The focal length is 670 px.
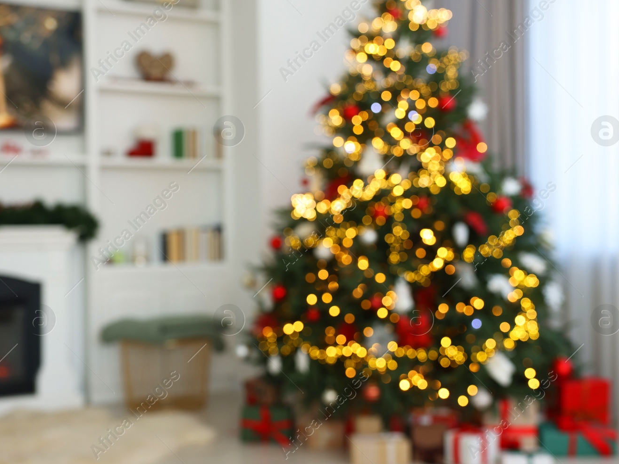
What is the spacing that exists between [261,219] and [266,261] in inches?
27.9

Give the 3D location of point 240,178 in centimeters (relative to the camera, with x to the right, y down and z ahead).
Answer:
(-46, -36, 449)

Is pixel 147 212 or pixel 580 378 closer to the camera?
pixel 580 378

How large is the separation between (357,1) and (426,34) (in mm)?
1257

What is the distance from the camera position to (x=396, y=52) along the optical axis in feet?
10.5

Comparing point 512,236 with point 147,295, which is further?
point 147,295

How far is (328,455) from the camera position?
9.94ft

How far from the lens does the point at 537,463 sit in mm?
2781

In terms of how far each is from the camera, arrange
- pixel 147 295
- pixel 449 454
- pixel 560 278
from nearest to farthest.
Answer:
pixel 449 454
pixel 560 278
pixel 147 295

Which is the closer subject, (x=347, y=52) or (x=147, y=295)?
(x=347, y=52)

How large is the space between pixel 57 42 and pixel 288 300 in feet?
7.60

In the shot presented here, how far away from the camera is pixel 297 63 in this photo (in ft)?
13.9

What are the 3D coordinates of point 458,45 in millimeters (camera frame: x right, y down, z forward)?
(962, -1205, 4262)

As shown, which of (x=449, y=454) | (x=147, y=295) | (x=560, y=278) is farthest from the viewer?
(x=147, y=295)

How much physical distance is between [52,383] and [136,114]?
1796 mm

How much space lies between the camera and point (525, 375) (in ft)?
9.94

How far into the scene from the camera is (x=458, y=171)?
3.06 metres

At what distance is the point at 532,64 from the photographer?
382cm

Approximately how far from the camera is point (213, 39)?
4.72 meters

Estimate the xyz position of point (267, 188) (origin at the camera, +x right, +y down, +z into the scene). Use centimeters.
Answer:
(-26, -27, 417)

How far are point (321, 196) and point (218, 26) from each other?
2075 millimetres

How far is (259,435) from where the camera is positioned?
10.7 ft

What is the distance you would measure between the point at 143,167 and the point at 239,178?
0.65 metres
